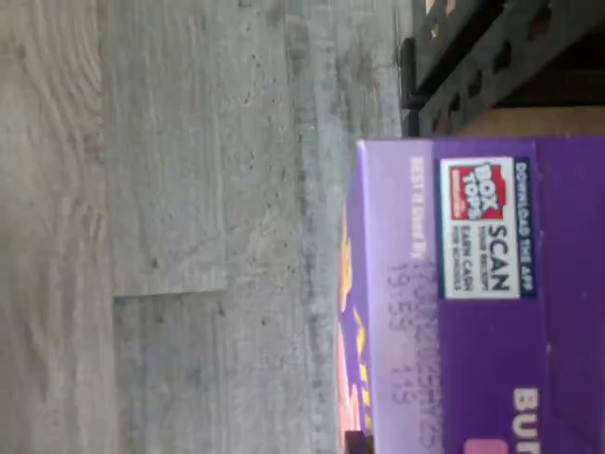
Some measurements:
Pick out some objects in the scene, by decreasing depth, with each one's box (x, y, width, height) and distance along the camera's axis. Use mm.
- black plastic shelf: [404, 0, 102, 107]; 329 mm
- black plastic shelf: [419, 0, 186, 136]; 212 mm

